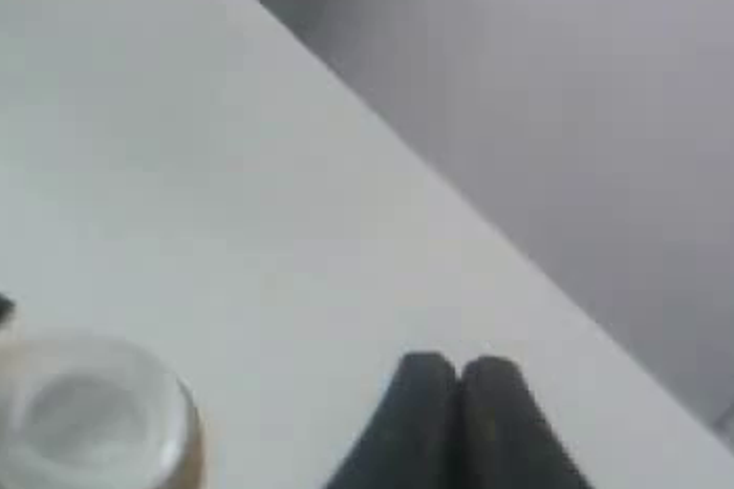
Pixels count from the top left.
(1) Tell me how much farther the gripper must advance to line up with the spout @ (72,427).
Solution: approx. 1.9 cm
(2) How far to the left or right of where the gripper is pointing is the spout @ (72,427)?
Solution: 5.2 cm to the left
